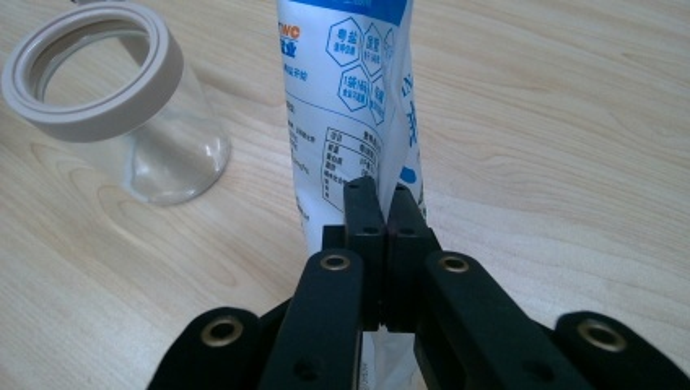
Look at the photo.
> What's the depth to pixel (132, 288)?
0.212 meters.
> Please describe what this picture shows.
A black gripper holds a white and blue printed packet above a light wood-grain surface, with a clear jar standing to the left.
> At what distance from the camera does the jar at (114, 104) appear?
0.155 meters.
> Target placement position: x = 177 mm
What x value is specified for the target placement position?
177 mm
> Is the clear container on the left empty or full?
The clear container appears to be empty.
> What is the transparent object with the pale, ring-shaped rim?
It is a clear jar.
